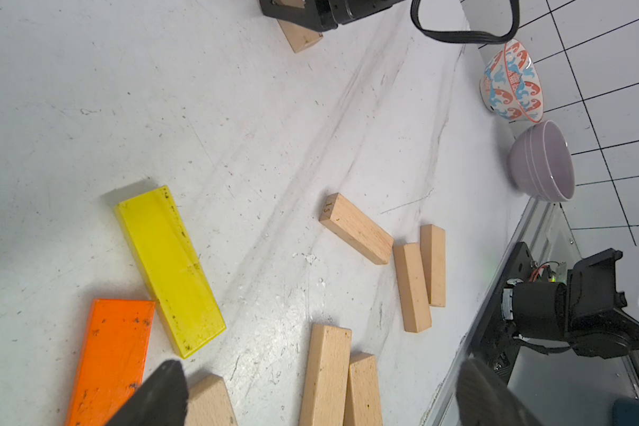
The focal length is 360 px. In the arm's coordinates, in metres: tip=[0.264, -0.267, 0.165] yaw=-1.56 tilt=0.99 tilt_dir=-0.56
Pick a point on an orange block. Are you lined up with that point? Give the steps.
Orange block: at (111, 368)
Where the gripper would land, going straight down: (150, 333)
Error right in the picture ≈ -0.021 m
Error up in the picture ≈ -0.013 m
Picture right, in the arm's axes = (cos(yaw), sin(yaw)) = (cos(-1.56), sin(-1.56)) = (0.011, -1.000)
Picture up, in the arm's axes = (-sin(yaw), cos(yaw)) = (1.000, 0.011)
Move = error right × picture right + error up × picture up = -0.021 × (0.011, -1.000) + (-0.013) × (1.000, 0.011) = (-0.013, 0.021) m
Target = tip + move = (0.264, -0.267) + (-0.013, 0.021) = (0.251, -0.246) m
Distance to move = √((-0.013)² + 0.021²) = 0.025 m
Lined up (within 0.02 m)? 0.025 ≥ 0.02, so no
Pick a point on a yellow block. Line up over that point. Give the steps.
Yellow block: at (149, 216)
Where the gripper would land, going straight down: (150, 333)
Error right in the picture ≈ -0.012 m
Error up in the picture ≈ 0.058 m
Picture right, in the arm's axes = (cos(yaw), sin(yaw)) = (cos(-1.56), sin(-1.56)) = (0.011, -1.000)
Picture up, in the arm's axes = (-sin(yaw), cos(yaw)) = (1.000, 0.011)
Move = error right × picture right + error up × picture up = -0.012 × (0.011, -1.000) + 0.058 × (1.000, 0.011) = (0.058, 0.013) m
Target = tip + move = (0.264, -0.267) + (0.058, 0.013) = (0.322, -0.254) m
Distance to move = √(0.058² + 0.013²) = 0.059 m
Lined up already (within 0.02 m)? 0.059 ≥ 0.02, so no
